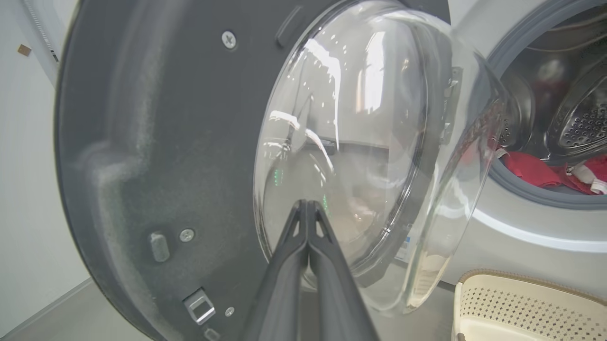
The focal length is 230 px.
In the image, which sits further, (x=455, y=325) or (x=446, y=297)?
(x=446, y=297)

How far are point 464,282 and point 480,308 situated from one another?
8.2 cm

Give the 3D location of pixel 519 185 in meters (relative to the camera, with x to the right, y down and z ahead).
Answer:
(0.376, 0.002, 0.392)

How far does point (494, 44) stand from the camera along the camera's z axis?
31.5 cm

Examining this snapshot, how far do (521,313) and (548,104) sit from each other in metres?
0.42

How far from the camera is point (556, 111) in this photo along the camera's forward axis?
356 mm

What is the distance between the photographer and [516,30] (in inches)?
11.62

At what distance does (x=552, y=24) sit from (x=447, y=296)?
0.53 metres

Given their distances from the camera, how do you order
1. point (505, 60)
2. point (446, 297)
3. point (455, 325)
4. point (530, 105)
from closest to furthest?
point (505, 60)
point (530, 105)
point (455, 325)
point (446, 297)

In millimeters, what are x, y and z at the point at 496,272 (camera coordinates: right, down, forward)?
(378, 174, 441)

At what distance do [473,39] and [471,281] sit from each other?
1.441ft

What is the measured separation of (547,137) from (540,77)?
10.6 centimetres

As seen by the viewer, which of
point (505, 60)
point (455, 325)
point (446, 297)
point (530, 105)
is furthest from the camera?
point (446, 297)

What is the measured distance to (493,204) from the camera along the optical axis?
421 mm

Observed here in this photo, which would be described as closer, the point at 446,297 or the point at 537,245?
the point at 537,245

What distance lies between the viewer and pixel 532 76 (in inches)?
13.32

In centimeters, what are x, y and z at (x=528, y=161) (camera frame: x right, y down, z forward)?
(37.7, -3.8, 37.5)

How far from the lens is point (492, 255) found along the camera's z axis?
0.46 metres

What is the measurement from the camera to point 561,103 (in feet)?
1.14

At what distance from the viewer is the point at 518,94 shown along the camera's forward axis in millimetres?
358

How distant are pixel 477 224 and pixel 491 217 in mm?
28

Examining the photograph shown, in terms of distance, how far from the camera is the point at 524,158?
1.236 feet

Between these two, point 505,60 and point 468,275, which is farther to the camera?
point 468,275
